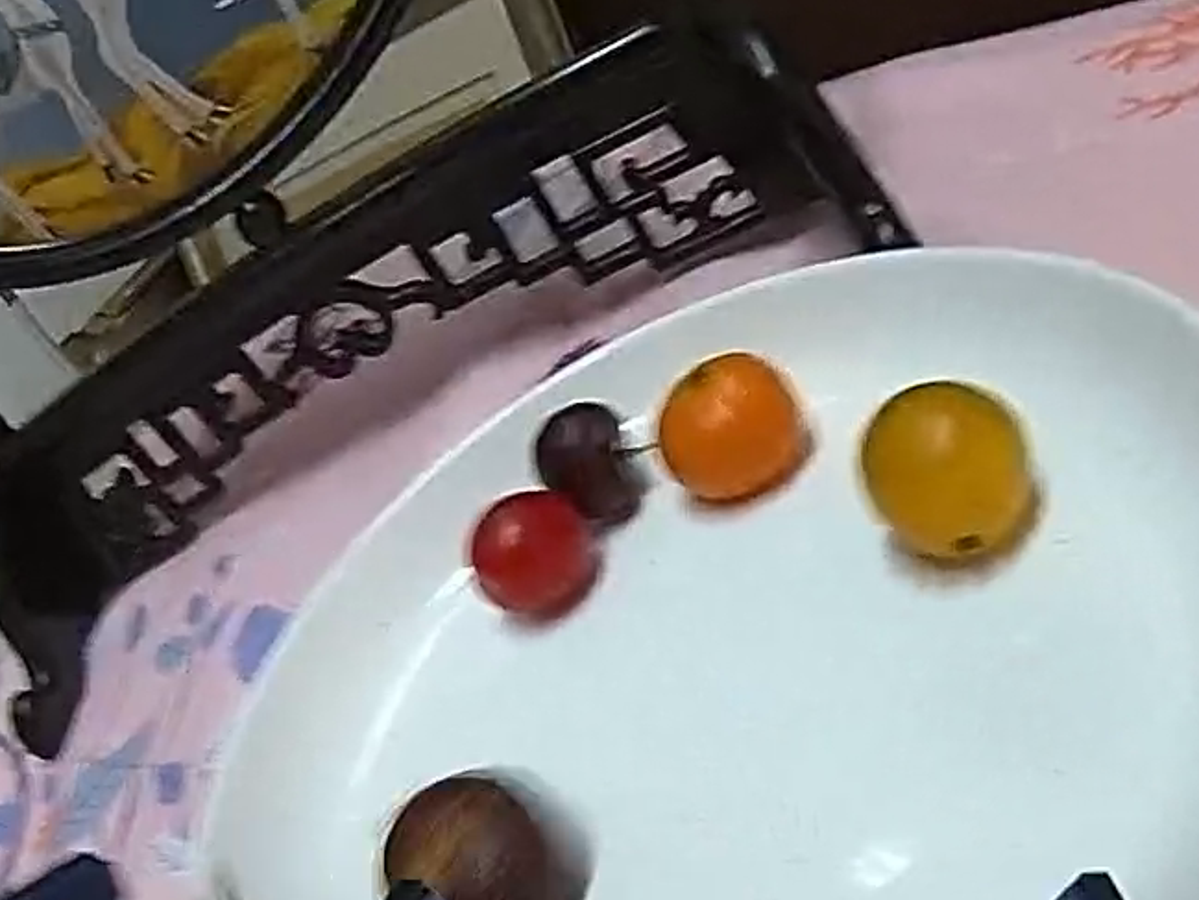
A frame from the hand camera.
**Question:** Which object has the greater depth, the red cherry tomato at (534,557) or the plate at (832,766)? Reply in plain English.
**Answer:** Looking at the red cherry tomato at (534,557) and the plate at (832,766), the one further back is the red cherry tomato.

**Question:** Does the red cherry tomato at (534,557) fit in 2 in of space side to side? Answer yes or no.
**Answer:** yes

